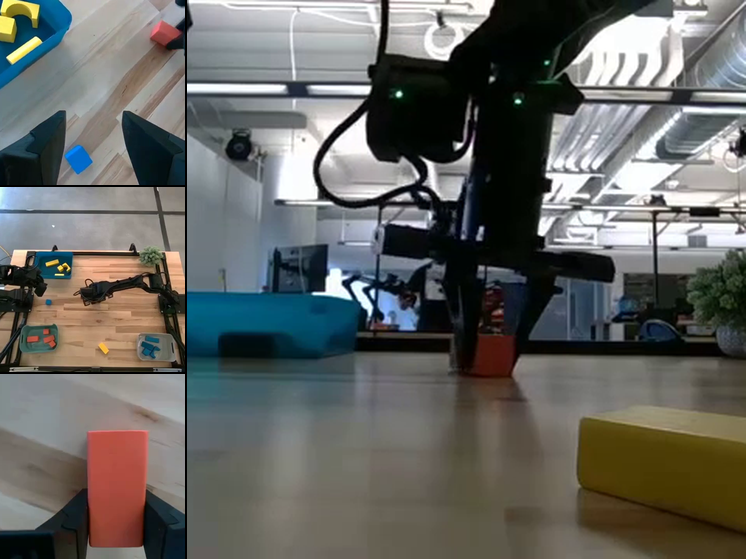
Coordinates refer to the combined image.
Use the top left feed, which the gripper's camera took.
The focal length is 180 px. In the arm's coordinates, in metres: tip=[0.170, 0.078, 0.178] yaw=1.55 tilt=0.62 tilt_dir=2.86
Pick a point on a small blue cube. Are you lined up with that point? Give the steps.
Small blue cube: pixel (79, 159)
Where the gripper would land, going straight down: (66, 128)
Offset right in the image ≈ 0.018 m
Offset up in the image ≈ -0.046 m
Image right, in the arm's axes = (cos(yaw), sin(yaw)) = (cos(1.55), sin(1.55)) = (0.021, 1.000)
Image up, in the arm's axes = (-sin(yaw), cos(yaw)) = (-1.000, 0.021)
Move = offset right * image right + offset up * image up = 0.018 * (0.021, 1.000) + (-0.046) * (-1.000, 0.021) = (0.046, 0.017) m
Target = tip + move = (0.170, 0.078) + (0.046, 0.017) = (0.216, 0.095) m
Distance to move = sqrt(0.046^2 + 0.017^2) = 0.049 m
Lined up (within 0.02 m)? 0.049 >= 0.02, so no
